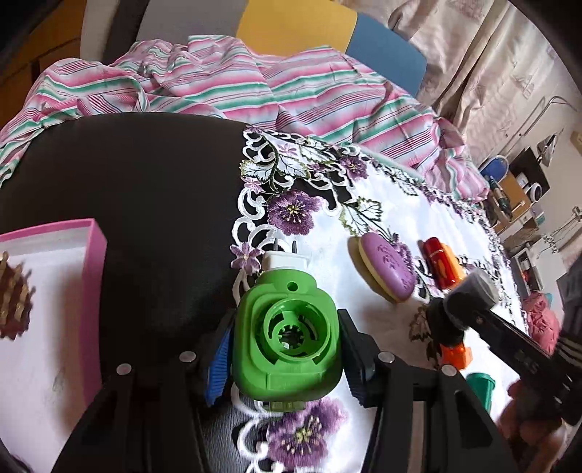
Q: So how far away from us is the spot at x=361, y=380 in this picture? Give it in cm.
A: 6.7 centimetres
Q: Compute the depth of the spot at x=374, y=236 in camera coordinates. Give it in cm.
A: 19.8 centimetres
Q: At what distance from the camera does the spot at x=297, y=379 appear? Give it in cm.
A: 8.3 centimetres
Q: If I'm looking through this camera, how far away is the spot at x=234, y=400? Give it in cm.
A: 11.6 centimetres
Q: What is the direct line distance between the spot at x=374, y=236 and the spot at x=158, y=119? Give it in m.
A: 0.317 metres
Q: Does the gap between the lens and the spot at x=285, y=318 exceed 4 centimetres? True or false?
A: true
